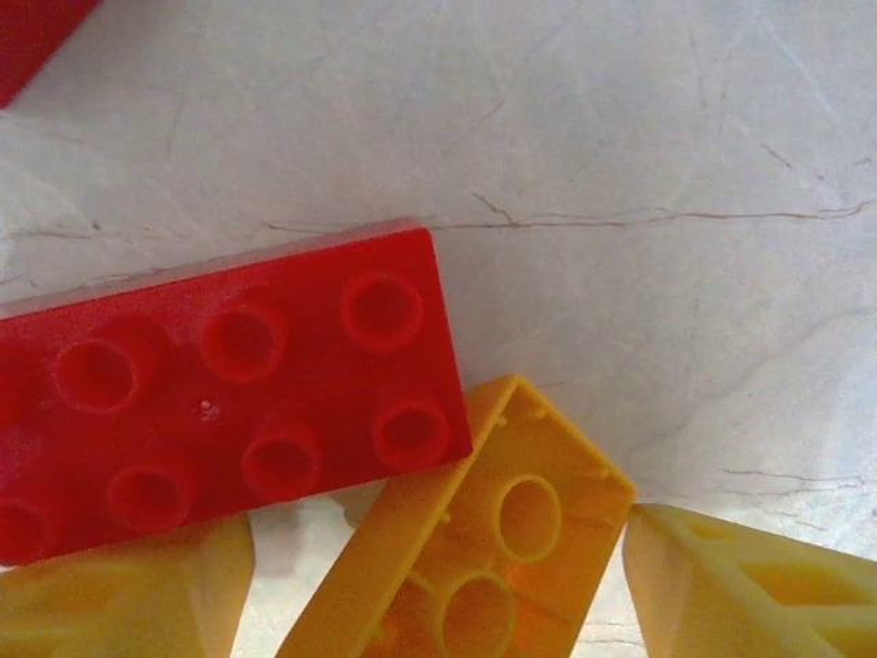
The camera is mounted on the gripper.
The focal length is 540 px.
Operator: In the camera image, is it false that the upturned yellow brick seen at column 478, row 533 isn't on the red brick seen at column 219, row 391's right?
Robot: Yes
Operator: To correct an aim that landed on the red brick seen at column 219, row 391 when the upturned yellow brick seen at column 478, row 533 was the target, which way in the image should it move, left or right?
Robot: Right
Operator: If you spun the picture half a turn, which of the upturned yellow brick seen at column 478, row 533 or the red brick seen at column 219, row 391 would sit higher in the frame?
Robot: The upturned yellow brick
